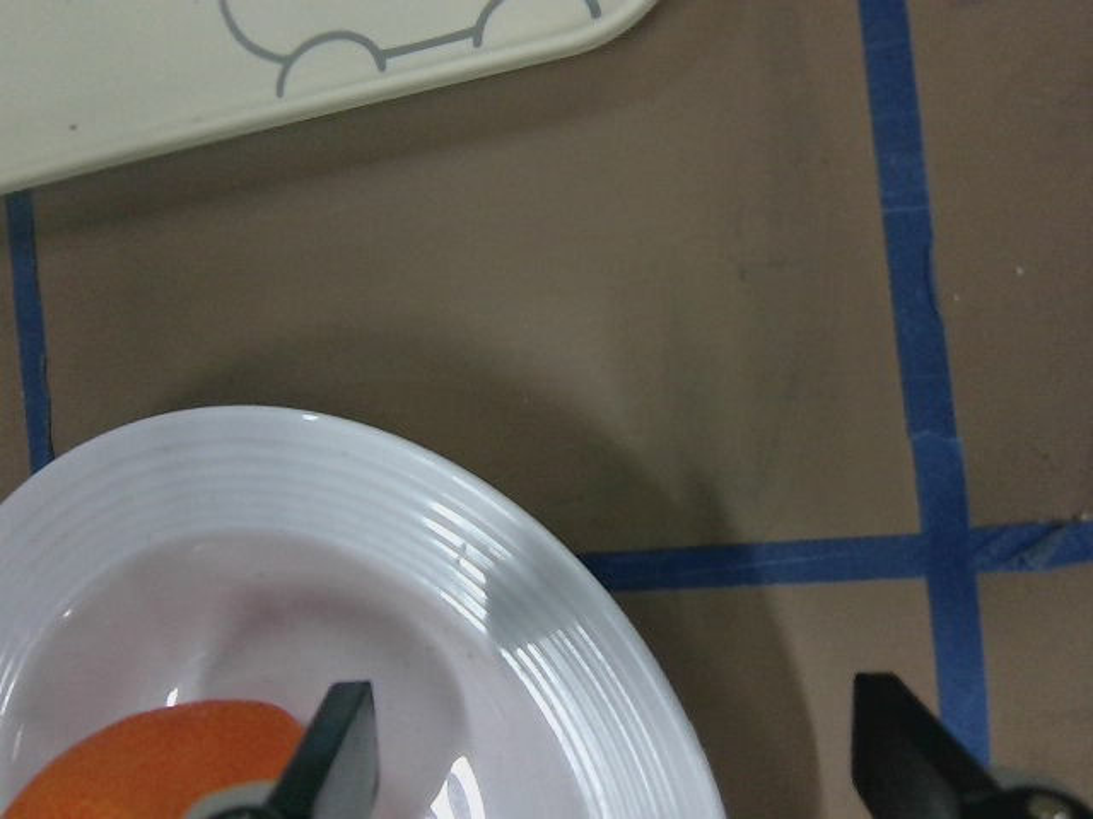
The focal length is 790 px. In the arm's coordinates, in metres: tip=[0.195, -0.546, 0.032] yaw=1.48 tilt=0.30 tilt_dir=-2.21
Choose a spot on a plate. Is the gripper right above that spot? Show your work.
Plate: at (260, 553)
Spot straight below the gripper: (611, 690)
Gap right in the image ≈ -0.088 m
Gap up in the image ≈ 0.026 m
Image right, in the arm's axes = (cos(yaw), sin(yaw)) = (cos(1.48), sin(1.48)) = (0.091, 0.996)
Image up, in the arm's axes = (-sin(yaw), cos(yaw)) = (-0.996, 0.091)
Move = gap right * image right + gap up * image up = -0.088 * (0.091, 0.996) + 0.026 * (-0.996, 0.091) = (-0.034, -0.085) m
New position = tip + move = (0.195, -0.546) + (-0.034, -0.085) = (0.161, -0.631) m
Length of the move = sqrt((-0.034)^2 + (-0.085)^2) = 0.092 m
Lined up (within 0.02 m)? 0.092 >= 0.02, so no
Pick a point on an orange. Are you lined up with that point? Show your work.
Orange: at (157, 760)
Spot straight below the gripper: (611, 690)
Gap right in the image ≈ -0.095 m
Gap up in the image ≈ -0.015 m
Image right, in the arm's axes = (cos(yaw), sin(yaw)) = (cos(1.48), sin(1.48)) = (0.091, 0.996)
Image up, in the arm's axes = (-sin(yaw), cos(yaw)) = (-0.996, 0.091)
Move = gap right * image right + gap up * image up = -0.095 * (0.091, 0.996) + (-0.015) * (-0.996, 0.091) = (0.006, -0.096) m
New position = tip + move = (0.195, -0.546) + (0.006, -0.096) = (0.201, -0.642) m
Length of the move = sqrt(0.006^2 + (-0.096)^2) = 0.096 m
Lined up (within 0.02 m)? 0.096 >= 0.02, so no
